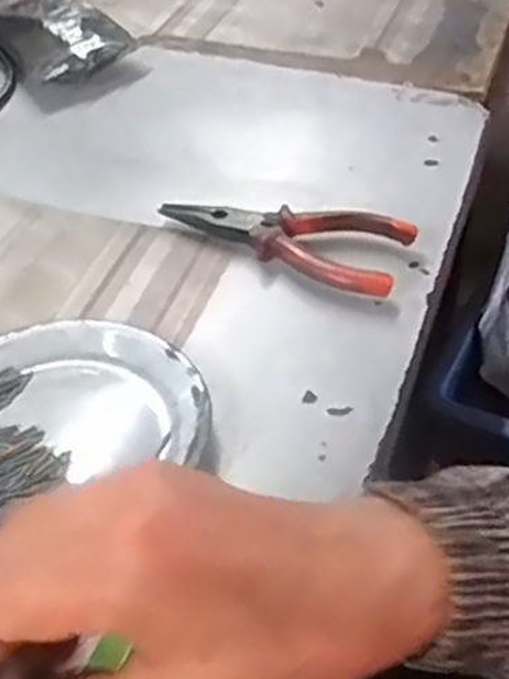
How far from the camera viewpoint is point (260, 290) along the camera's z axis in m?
0.462

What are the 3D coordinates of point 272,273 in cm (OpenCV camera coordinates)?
(1.0, -3.7, 47.1)

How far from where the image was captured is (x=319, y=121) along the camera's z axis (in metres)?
0.597

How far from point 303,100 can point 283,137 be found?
51mm

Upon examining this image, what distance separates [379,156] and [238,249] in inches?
5.68

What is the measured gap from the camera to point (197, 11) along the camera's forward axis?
729mm

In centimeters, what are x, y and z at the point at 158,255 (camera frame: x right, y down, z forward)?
(-5.5, -4.8, 48.6)

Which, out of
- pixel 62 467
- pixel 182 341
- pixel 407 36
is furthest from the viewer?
pixel 407 36

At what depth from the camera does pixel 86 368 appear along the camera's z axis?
41.6cm

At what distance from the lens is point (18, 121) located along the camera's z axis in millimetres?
601

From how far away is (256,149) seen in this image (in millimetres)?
571

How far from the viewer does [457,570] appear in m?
0.237

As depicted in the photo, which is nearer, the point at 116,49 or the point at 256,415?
the point at 256,415

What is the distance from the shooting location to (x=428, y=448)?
499mm

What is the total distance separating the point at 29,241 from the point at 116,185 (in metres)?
0.083

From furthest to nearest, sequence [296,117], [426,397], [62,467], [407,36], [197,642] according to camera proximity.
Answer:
[407,36], [296,117], [426,397], [62,467], [197,642]

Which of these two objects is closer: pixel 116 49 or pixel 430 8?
pixel 116 49

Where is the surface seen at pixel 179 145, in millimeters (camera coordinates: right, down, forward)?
(-50, -131, 571)

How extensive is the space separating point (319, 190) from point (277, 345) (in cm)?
14.7

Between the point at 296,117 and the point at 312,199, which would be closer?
the point at 312,199

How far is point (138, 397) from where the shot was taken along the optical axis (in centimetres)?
40.1

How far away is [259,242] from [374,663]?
0.282 m

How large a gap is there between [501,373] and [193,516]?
42.2 centimetres
